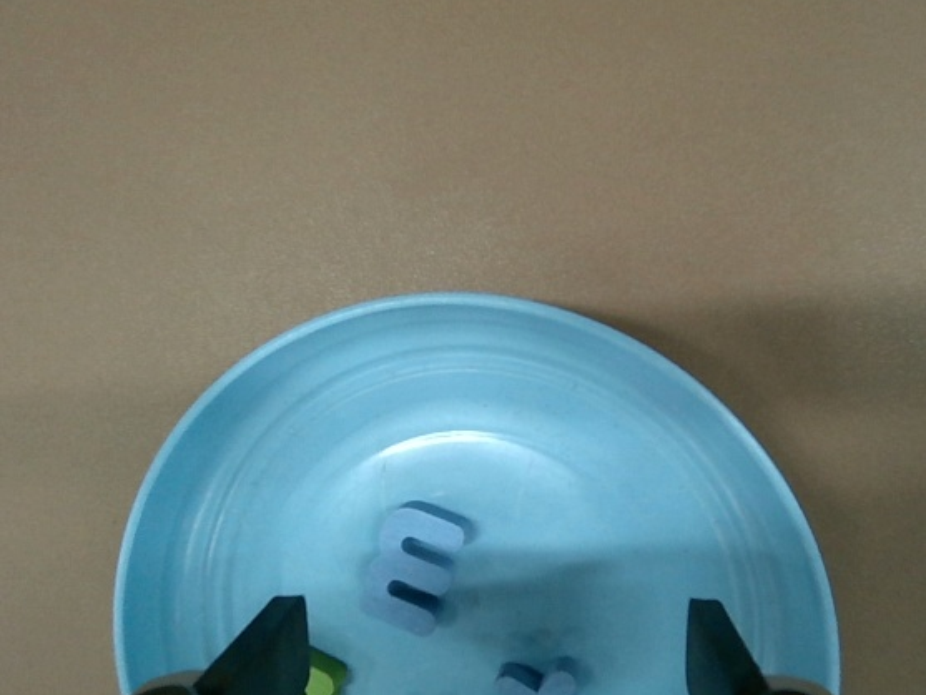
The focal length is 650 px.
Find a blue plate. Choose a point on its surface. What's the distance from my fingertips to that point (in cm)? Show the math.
Where the fingertips would meet: at (496, 634), depth ≈ 16.4 cm
Blue plate: at (615, 492), depth ≈ 18.5 cm
Ahead = object depth - fingertip depth = 18.5 - 16.4 = 2.1 cm
Right of the fingertips ≈ 3.3 cm
Down from the fingertips ≈ -3.3 cm
Distance = √(ahead² + right² + down²) = √(2.1² + 3.3² + (-3.3)²) = 5.1 cm
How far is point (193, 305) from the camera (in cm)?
20.0
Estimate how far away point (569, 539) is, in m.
0.189
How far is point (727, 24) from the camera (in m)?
0.175
